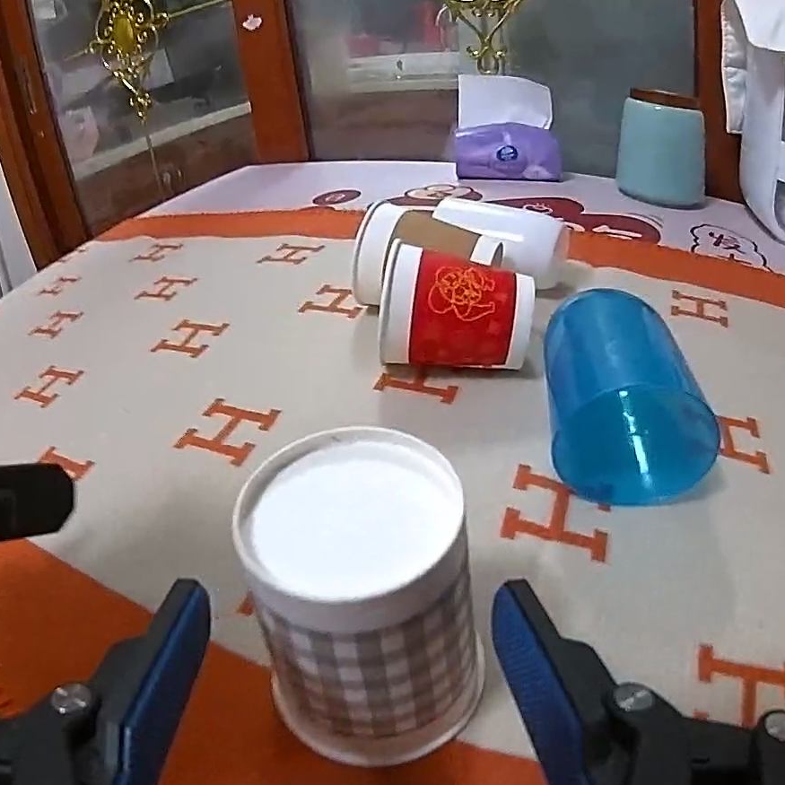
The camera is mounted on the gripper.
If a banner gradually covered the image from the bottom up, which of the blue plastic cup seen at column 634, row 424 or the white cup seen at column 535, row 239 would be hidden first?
The blue plastic cup.
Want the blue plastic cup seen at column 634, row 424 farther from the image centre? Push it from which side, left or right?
Left.
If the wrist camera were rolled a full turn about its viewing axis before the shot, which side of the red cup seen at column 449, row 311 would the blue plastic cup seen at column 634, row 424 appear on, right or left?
Right.
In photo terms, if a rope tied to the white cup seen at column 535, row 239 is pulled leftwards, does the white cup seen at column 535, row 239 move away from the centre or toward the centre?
Toward the centre.
